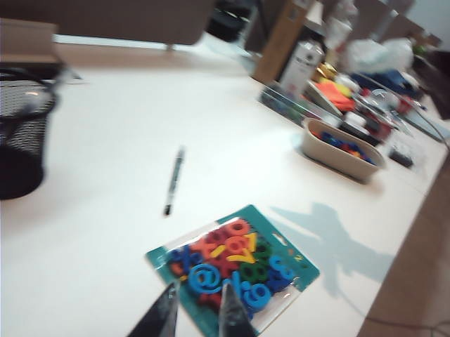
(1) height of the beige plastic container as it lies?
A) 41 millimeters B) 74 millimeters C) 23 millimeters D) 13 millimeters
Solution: A
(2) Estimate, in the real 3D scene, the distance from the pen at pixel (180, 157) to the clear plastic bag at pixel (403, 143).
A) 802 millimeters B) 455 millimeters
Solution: A
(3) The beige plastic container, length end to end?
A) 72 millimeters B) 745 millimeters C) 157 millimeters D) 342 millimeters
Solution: C
